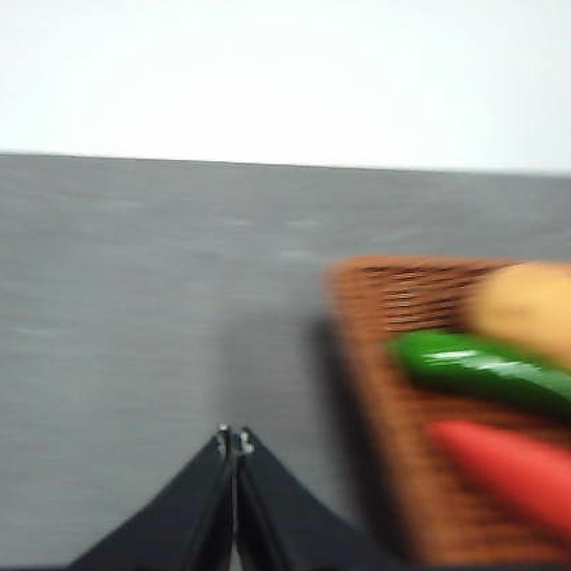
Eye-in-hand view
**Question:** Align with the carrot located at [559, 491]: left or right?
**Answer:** right

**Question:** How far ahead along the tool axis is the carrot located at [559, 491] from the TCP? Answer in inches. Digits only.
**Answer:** 4.3

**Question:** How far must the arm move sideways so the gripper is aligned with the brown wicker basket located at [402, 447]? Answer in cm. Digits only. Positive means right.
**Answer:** +7.0

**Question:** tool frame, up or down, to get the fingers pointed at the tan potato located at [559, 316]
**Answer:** down

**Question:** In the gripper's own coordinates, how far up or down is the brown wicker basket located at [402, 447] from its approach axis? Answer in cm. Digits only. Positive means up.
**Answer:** -6.9

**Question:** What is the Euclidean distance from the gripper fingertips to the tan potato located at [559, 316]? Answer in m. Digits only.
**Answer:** 0.266

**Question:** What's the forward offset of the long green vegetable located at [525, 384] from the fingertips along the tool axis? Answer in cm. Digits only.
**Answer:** 18.2

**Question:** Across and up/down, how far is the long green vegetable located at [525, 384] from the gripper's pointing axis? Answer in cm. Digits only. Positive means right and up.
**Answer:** (+15.4, -7.4)

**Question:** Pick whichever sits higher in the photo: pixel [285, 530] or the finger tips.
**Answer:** the finger tips

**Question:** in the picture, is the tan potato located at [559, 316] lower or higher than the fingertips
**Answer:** higher

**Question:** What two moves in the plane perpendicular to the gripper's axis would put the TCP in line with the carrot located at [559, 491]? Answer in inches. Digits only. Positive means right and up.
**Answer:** (+5.5, -3.5)

